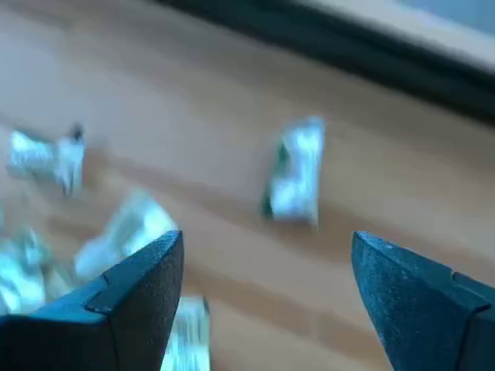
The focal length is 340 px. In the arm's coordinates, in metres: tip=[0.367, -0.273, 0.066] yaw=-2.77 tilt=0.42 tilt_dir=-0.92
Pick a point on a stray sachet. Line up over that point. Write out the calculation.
Stray sachet: at (291, 196)
Going straight down, the gripper lands at: (276, 227)
Gap right in the image ≈ 0.008 m
Gap up in the image ≈ 0.016 m
Image right, in the arm's axes = (cos(yaw), sin(yaw)) = (cos(-2.77), sin(-2.77)) = (-0.932, -0.363)
Image up, in the arm's axes = (-sin(yaw), cos(yaw)) = (0.363, -0.932)
Move = gap right × image right + gap up × image up = 0.008 × (-0.932, -0.363) + 0.016 × (0.363, -0.932) = (-0.002, -0.018) m
Goal = tip + move = (0.367, -0.273) + (-0.002, -0.018) = (0.365, -0.291) m
Distance to move = √((-0.002)² + (-0.018)²) = 0.018 m
Lined up before moving (within 0.02 m)? 0.018 < 0.02, so yes
